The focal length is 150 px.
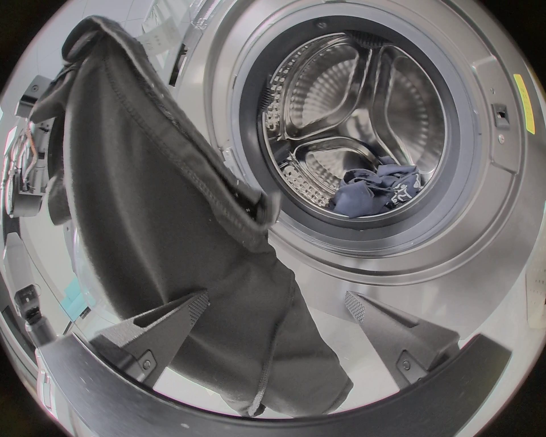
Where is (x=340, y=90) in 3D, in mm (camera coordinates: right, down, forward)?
(176, -340, 295)

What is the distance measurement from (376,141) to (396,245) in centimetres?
30.5

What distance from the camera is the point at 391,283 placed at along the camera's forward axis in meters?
0.191

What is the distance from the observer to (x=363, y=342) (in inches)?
11.29

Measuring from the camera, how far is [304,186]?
504 mm

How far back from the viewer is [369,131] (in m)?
0.311

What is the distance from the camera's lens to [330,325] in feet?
1.239

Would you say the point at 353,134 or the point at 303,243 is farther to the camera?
the point at 353,134

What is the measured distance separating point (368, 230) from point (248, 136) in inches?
10.23

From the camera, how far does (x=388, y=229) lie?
0.184 m

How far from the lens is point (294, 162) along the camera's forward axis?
1.715 ft

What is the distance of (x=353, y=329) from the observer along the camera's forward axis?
33.4 centimetres

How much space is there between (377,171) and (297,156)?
28.1 centimetres

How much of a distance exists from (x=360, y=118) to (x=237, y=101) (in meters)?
0.318

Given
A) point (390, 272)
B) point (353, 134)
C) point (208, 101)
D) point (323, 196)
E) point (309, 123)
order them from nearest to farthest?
point (390, 272) < point (208, 101) < point (353, 134) < point (309, 123) < point (323, 196)

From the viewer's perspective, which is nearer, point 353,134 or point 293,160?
point 353,134

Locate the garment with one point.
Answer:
[170, 228]

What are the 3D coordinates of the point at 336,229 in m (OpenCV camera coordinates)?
(0.116, 0.021, 0.258)
